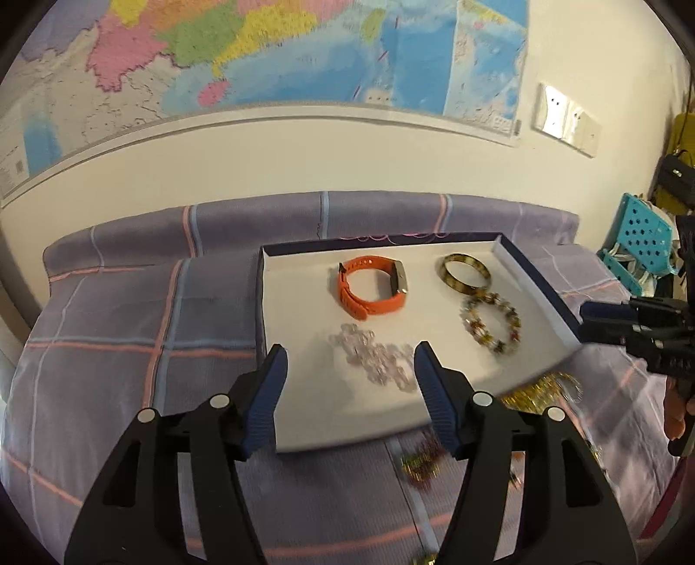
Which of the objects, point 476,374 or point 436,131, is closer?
point 476,374

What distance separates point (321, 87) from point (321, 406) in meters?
0.30

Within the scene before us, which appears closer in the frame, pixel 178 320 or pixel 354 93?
pixel 178 320

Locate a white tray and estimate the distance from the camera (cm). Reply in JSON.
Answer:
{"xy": [304, 404], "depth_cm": 16.5}

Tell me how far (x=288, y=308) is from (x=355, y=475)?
0.476ft

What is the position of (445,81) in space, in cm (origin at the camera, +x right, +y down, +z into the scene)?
(11.9, -24.8, 25.0)

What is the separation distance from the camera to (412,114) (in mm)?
276

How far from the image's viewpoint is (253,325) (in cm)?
21.4

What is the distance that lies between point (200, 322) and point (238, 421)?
0.17 meters

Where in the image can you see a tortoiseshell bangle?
(466,270)

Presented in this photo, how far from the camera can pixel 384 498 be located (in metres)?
0.12

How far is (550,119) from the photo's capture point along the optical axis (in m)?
0.29

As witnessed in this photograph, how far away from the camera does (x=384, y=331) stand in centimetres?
21.9

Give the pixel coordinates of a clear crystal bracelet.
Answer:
[375,357]

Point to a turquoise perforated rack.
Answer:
(636, 239)

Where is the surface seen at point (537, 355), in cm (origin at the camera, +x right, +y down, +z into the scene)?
(18.3, 7.3, 20.7)

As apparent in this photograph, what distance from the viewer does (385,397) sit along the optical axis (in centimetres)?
17.5

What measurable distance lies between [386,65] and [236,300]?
0.30 metres

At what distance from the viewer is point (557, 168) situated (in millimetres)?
367

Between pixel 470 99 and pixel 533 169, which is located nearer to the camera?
pixel 470 99

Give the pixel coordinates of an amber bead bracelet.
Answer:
[491,322]

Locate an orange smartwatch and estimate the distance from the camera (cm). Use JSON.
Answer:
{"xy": [371, 289], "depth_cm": 25.2}

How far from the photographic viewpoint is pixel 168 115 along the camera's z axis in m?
0.20
